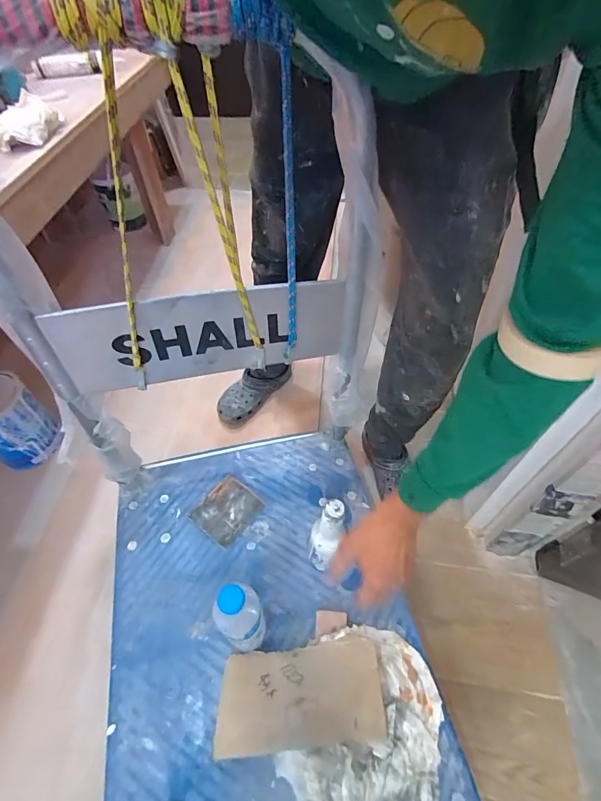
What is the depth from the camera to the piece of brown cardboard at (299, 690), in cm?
53.5
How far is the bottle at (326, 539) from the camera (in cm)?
61.2
